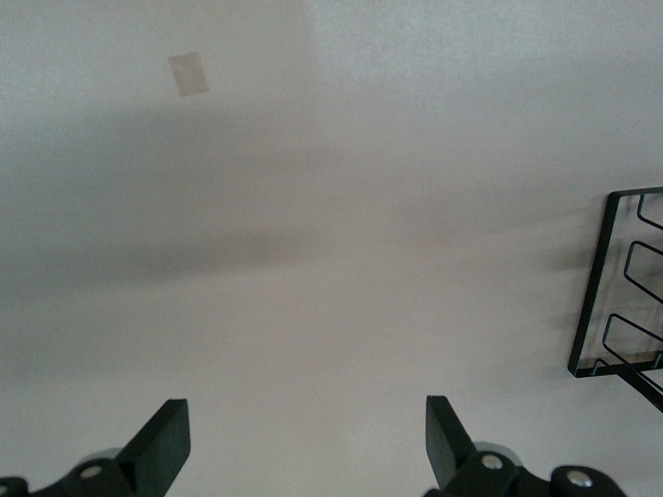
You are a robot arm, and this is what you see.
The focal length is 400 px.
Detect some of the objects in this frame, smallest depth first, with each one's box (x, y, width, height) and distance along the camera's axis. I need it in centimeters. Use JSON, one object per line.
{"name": "beige square tape", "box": [169, 52, 40, 44], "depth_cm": 31.6}
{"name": "black metal wire rack", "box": [568, 187, 95, 225], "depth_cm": 44.1}

